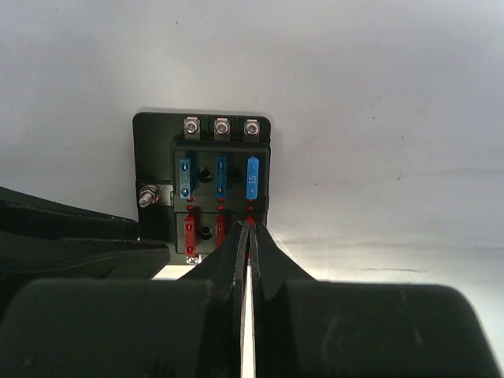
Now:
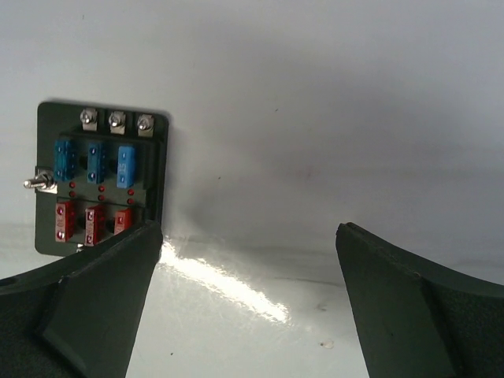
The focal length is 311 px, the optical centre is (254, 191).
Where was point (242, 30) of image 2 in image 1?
[350, 25]
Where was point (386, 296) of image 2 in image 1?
on the gripper
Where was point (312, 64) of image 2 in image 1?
[417, 62]
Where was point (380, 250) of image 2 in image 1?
on the gripper
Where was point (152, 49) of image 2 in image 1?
[254, 46]
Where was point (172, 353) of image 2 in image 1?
hidden
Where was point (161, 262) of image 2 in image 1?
hidden
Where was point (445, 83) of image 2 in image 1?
out of view
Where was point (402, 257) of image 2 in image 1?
on the gripper
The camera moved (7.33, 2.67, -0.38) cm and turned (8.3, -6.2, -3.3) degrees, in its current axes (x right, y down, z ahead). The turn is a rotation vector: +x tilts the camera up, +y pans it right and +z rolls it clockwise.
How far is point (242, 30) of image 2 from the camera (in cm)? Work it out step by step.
In image 1: (350, 25)
Lens distortion: small
Corrected for the turn = (350, 25) rotated by (-8.3, 6.2, 3.3) degrees = (389, 80)
Shift in x = 389 - 242 = 147 px
Pixels from centre = 389 - 254 = 135 px
Depth = (focal length × move right - pixels from centre × move ahead) / shift = (311 × 7.33 - 135 × (-0.38)) / 147 = (2279.63 - (-51.3)) / 147 = 2330.93 / 147 = 15.9 cm
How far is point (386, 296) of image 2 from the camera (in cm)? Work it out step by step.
In image 1: it moves with the camera, so can't triangulate
Depth ≈ 9.7 cm
